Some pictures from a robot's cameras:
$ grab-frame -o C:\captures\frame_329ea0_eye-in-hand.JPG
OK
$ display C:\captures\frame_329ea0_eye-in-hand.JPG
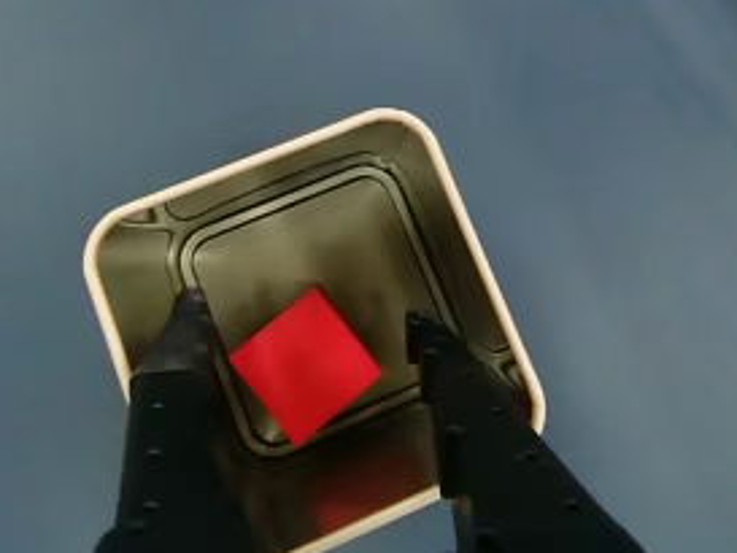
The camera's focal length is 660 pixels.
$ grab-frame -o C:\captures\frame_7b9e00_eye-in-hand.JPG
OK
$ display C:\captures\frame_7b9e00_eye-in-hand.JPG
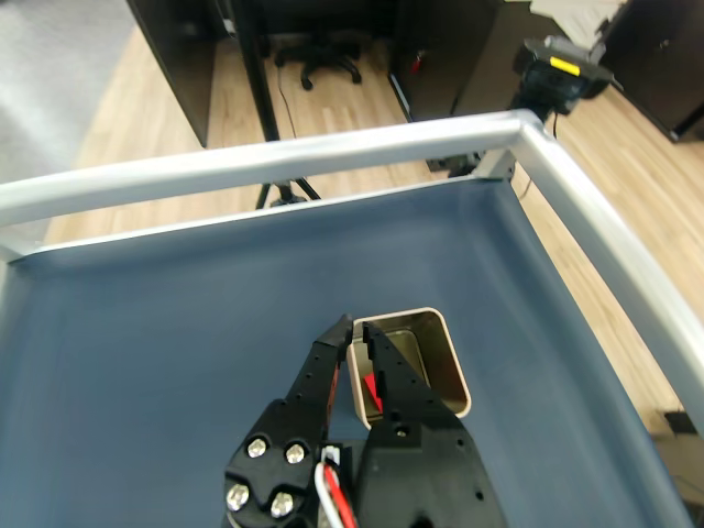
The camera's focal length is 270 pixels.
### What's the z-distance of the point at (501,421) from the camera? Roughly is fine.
276 mm.

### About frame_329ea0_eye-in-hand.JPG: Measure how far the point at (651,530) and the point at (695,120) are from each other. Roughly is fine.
149 mm.

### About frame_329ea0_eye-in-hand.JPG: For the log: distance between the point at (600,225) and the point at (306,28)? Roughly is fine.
134 mm.

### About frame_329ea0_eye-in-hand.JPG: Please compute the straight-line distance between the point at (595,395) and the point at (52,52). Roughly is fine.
235 mm.

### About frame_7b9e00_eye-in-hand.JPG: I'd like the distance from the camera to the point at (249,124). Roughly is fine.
1690 mm.

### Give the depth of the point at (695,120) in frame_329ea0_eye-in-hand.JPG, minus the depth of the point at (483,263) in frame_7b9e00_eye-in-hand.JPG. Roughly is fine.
-110 mm.

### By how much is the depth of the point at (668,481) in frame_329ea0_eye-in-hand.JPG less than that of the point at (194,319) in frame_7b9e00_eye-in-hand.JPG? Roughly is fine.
71 mm.

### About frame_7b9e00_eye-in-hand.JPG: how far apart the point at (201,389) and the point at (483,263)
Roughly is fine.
369 mm.

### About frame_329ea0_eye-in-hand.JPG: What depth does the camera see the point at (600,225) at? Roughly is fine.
251 mm.

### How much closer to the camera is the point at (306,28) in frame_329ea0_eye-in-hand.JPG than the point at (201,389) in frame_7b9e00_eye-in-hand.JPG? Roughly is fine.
40 mm.

